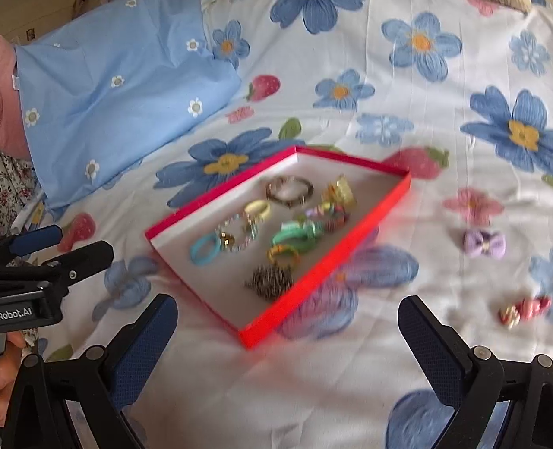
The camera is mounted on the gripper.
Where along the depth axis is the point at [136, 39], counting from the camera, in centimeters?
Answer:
around 62.2 centimeters
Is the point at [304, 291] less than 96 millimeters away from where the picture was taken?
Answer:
nope
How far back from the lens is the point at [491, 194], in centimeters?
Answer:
around 26.4 centimeters
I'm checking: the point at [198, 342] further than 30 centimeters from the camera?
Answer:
nope
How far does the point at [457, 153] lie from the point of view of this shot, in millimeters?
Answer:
around 352 millimeters
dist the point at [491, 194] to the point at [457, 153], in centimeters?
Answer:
around 11.9 centimeters
